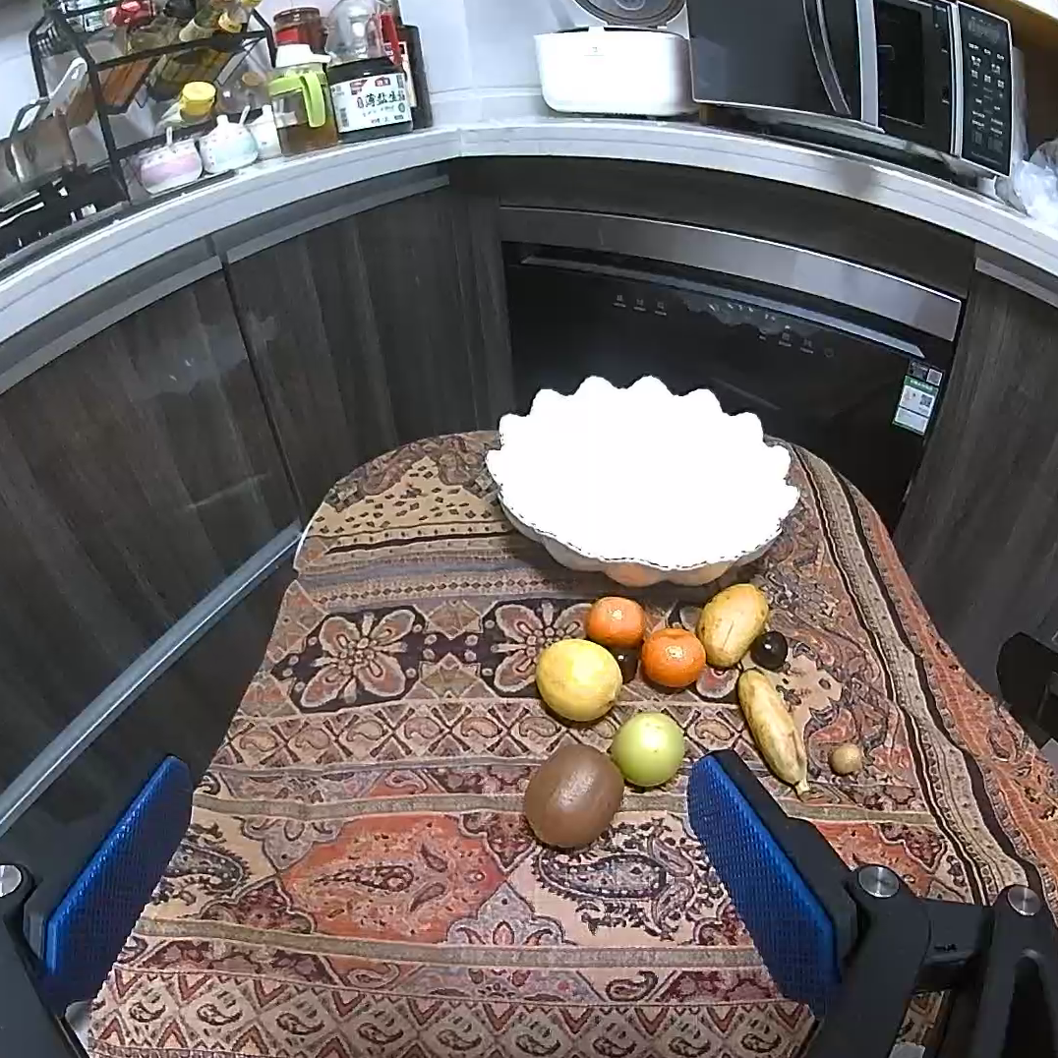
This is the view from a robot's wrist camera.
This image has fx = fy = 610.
Q: To guard the brown kiwi at x=571, y=795 against a sideways collision with the pale long fruit at x=771, y=727, on which side of the brown kiwi at x=571, y=795 should a bumper go, left or right?
A: Right
Q: If one sentence says the pale long fruit at x=771, y=727 is not left of centre and another says the pale long fruit at x=771, y=727 is not right of centre, which sentence is wrong, the first or the second?
A: The second
Q: If the mango at x=731, y=622 tows the brown kiwi at x=571, y=795 behind it, which way is the pair heading in the image, right or left?
A: Right
